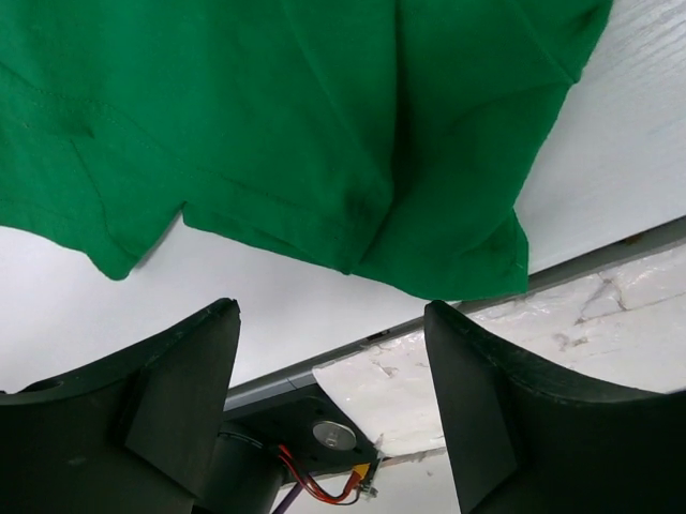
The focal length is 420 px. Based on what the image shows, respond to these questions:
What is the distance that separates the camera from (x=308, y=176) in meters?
0.167

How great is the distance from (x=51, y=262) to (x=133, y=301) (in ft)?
0.193

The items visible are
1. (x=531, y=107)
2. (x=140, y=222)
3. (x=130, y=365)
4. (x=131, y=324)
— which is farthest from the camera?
(x=131, y=324)

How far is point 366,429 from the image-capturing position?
10.58 inches

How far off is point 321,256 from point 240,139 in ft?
0.200

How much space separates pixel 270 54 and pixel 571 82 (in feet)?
0.301

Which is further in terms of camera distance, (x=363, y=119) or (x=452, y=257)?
(x=452, y=257)

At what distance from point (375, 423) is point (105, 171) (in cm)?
20.7

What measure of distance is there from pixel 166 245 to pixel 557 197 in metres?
0.191

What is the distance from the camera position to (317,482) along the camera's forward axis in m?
0.326

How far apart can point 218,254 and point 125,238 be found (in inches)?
1.88

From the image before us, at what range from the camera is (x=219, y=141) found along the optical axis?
162mm

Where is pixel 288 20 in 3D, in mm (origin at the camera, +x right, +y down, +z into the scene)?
(-16, -68, 116)

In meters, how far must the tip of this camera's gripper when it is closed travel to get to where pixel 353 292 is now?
0.060

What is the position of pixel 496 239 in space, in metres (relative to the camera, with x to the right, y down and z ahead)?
(0.058, -0.009, 0.162)

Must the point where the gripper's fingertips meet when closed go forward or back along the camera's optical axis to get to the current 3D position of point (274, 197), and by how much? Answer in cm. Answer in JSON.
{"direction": "forward", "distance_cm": 2.8}

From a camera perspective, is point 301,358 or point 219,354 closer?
point 219,354

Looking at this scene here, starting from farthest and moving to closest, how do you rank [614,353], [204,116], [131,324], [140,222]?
[131,324] > [140,222] > [614,353] > [204,116]

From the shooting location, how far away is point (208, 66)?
141 mm

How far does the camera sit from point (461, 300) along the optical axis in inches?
7.60

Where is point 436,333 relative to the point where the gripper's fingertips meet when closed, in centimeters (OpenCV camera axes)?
(3.5, 0.7, -1.3)

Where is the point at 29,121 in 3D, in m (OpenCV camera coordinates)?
(-0.139, -0.062, 0.182)

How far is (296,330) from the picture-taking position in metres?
0.236

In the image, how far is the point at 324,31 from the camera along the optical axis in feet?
0.379

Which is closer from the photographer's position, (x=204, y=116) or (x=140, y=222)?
(x=204, y=116)

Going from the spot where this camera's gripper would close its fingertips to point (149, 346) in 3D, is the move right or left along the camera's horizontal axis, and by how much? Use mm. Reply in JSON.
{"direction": "left", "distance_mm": 42}

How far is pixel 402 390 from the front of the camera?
9.37 inches
